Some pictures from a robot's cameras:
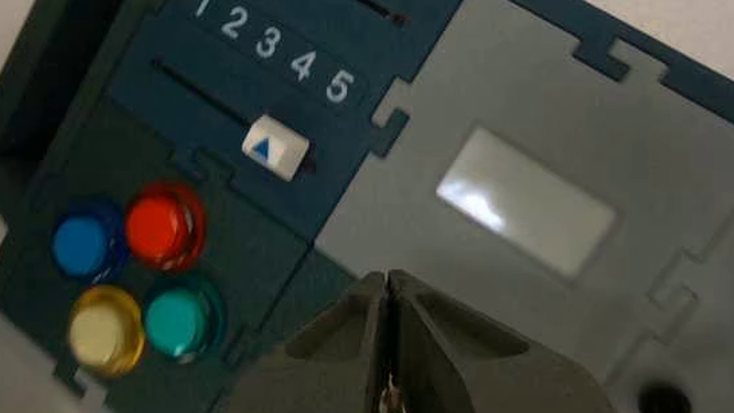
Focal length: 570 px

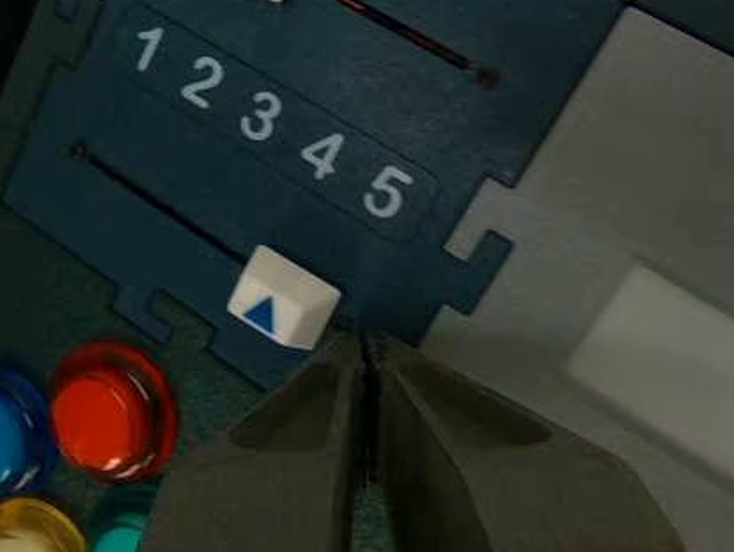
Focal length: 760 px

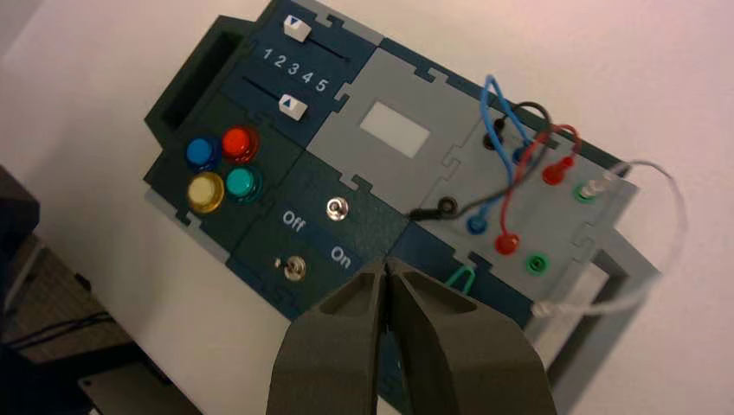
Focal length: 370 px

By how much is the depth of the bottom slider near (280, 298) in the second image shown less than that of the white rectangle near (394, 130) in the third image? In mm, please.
134
